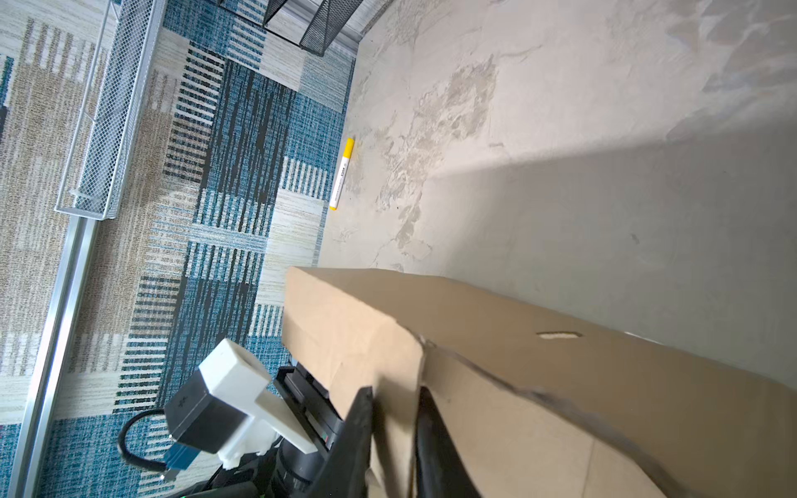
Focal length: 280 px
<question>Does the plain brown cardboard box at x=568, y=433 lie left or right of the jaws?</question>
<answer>right</answer>
